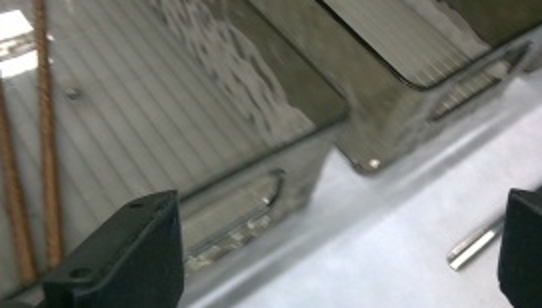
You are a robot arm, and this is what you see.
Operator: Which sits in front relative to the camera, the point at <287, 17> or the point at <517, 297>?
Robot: The point at <517, 297>.
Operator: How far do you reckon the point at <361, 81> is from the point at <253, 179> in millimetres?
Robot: Approx. 86 millimetres.
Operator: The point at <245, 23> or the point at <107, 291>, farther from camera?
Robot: The point at <245, 23>.
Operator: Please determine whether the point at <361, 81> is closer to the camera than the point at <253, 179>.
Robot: No.
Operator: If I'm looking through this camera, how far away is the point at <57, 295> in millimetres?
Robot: Approx. 64 millimetres.
